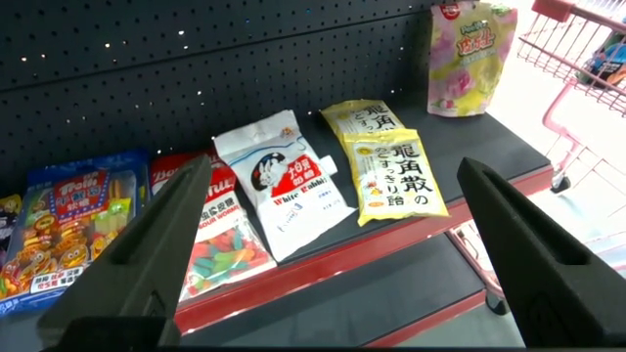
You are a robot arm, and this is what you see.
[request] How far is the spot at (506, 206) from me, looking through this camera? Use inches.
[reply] 3.9 in
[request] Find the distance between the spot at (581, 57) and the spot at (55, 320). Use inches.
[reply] 30.2 in
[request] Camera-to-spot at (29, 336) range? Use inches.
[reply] 14.6 in
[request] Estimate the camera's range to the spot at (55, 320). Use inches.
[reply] 2.5 in
